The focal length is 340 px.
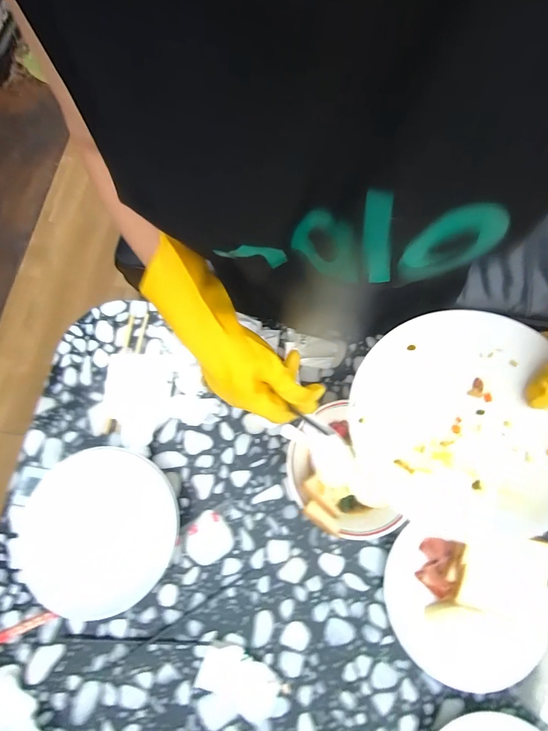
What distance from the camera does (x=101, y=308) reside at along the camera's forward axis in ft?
2.134

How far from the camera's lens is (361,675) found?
490 millimetres

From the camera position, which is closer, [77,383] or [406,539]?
[406,539]

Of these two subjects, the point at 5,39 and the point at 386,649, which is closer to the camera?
the point at 386,649

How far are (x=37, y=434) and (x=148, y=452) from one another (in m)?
0.201

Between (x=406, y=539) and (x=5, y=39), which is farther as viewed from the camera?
(x=5, y=39)

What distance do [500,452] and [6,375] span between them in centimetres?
151.7

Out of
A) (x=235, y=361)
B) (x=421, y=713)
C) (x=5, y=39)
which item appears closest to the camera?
(x=235, y=361)

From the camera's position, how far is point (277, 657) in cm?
49.5

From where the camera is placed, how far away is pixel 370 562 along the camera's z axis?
52.8cm

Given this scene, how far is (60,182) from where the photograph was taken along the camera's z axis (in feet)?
4.769

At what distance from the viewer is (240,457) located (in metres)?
0.578

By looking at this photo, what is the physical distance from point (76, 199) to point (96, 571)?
1.499 meters

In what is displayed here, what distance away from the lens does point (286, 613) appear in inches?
20.14

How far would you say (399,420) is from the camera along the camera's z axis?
1.315 feet

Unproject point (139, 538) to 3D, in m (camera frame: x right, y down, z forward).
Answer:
(-0.199, 0.256, 0.508)

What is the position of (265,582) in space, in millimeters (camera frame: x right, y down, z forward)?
(-13, 330, 524)

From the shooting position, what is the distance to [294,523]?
21.47 inches

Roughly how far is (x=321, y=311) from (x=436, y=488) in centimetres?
36.4

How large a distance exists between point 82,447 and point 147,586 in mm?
246

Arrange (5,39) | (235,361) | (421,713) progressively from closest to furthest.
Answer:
(235,361) → (421,713) → (5,39)

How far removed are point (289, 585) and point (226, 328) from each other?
1.390 ft

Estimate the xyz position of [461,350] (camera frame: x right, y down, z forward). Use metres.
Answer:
(0.193, -0.015, 0.355)
